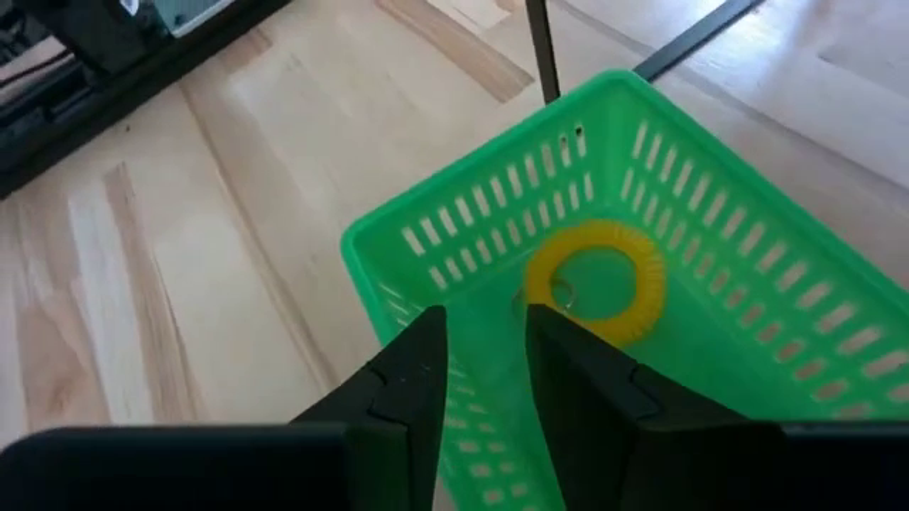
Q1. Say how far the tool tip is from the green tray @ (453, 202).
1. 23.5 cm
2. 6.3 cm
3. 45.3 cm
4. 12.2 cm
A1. 2.

